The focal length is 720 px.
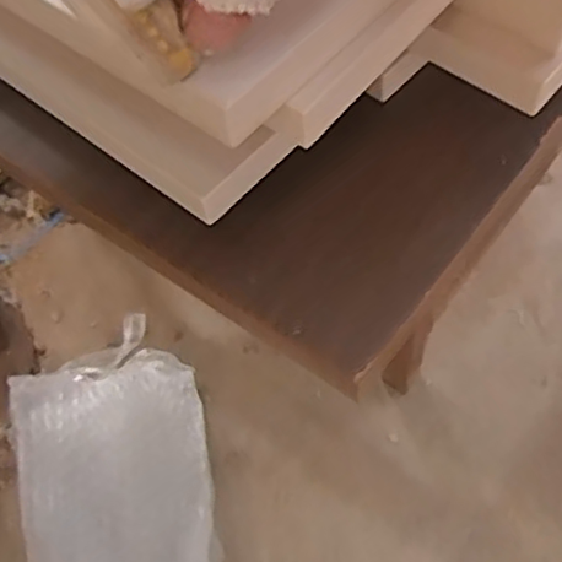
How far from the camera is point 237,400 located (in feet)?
3.322

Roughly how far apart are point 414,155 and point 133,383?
726 mm

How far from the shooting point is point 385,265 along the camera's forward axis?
316mm

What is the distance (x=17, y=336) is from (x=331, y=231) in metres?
0.834

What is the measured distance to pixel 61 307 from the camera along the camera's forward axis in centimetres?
107.2

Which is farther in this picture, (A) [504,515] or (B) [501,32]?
(A) [504,515]

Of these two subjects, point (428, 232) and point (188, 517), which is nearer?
point (428, 232)

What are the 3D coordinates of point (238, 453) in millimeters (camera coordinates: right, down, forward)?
(-56, 233, 971)

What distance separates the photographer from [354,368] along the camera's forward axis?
0.972 ft

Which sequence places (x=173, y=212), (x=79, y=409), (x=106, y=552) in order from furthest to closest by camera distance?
1. (x=79, y=409)
2. (x=106, y=552)
3. (x=173, y=212)

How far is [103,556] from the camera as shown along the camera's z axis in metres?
0.867

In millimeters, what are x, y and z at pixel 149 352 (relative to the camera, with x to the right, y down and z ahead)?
(-178, 99, 1003)

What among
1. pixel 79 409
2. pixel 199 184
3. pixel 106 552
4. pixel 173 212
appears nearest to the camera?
pixel 199 184

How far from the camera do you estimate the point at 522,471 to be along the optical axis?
3.040 ft

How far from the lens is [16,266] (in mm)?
1120

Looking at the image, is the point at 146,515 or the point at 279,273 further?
the point at 146,515

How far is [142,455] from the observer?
0.932 m

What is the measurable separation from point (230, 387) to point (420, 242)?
733 mm

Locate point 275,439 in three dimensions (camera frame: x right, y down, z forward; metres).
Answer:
(-0.007, 0.218, 0.982)

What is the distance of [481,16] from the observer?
312 millimetres

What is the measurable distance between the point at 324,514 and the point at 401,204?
2.256 ft

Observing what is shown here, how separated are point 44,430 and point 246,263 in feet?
2.336

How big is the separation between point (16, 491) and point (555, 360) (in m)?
0.739
